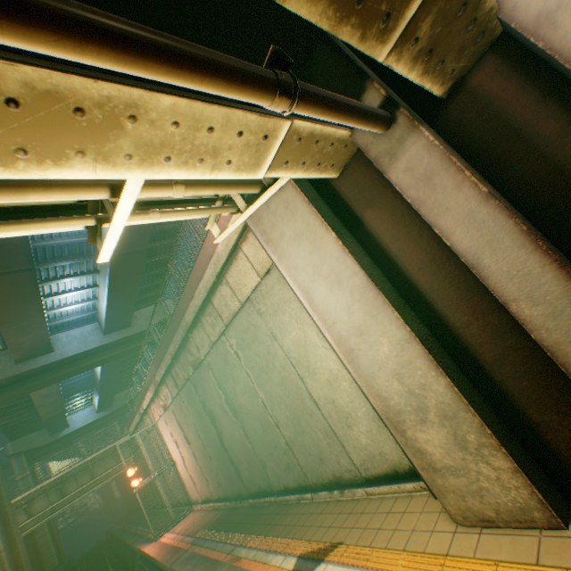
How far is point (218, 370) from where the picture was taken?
9297 mm

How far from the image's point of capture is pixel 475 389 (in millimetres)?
3439

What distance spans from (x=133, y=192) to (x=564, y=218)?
391cm

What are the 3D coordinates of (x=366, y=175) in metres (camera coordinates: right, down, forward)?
(1.06, -1.45, 3.76)

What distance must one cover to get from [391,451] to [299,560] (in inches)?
101

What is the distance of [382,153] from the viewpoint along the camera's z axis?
319 cm

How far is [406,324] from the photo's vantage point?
11.5ft

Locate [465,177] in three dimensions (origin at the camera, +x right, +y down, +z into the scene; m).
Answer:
(1.71, -1.03, 2.71)

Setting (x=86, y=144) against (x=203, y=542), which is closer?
(x=86, y=144)

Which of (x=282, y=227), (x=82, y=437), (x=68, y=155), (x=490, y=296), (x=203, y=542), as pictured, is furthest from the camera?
(x=82, y=437)

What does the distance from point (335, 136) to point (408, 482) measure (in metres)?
5.60

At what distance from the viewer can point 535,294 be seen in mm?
2562

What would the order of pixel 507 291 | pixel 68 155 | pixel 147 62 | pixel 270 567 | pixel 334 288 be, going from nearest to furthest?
pixel 147 62
pixel 68 155
pixel 507 291
pixel 334 288
pixel 270 567

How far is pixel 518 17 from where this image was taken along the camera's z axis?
2.23 m

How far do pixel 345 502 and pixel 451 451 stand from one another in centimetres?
358

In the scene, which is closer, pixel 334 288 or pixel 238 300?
pixel 334 288

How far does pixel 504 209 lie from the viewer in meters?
2.56

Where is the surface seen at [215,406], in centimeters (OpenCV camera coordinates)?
(-250, 432, 1021)

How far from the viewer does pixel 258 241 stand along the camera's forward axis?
5.82 metres

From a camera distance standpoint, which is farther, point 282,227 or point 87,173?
point 282,227

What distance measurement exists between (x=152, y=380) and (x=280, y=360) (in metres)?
11.9

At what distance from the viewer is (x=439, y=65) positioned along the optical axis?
2447mm

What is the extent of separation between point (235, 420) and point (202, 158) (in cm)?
894
